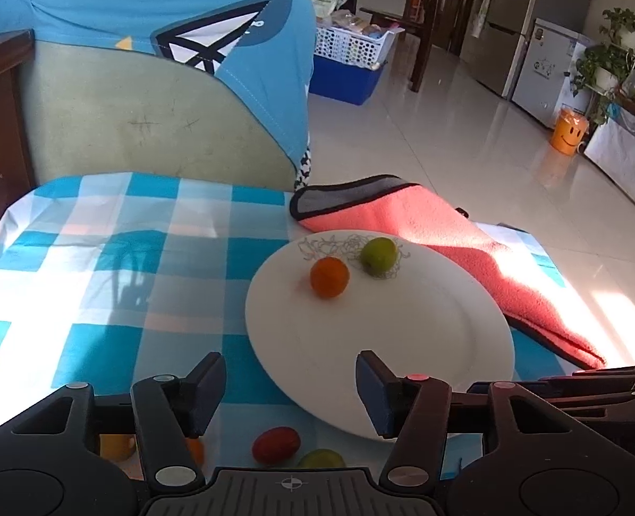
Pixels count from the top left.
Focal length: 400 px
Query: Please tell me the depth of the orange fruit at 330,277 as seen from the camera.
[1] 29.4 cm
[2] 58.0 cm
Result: 1
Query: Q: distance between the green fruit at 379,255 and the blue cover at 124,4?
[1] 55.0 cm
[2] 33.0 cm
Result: 2
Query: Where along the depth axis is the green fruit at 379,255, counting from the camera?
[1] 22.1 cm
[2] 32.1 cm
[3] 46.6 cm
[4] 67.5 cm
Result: 2
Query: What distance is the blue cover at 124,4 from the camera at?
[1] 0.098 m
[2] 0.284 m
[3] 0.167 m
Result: 2
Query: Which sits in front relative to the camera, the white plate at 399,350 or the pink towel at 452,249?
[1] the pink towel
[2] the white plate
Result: 2
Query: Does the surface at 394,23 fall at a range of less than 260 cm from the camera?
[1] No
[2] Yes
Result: 2
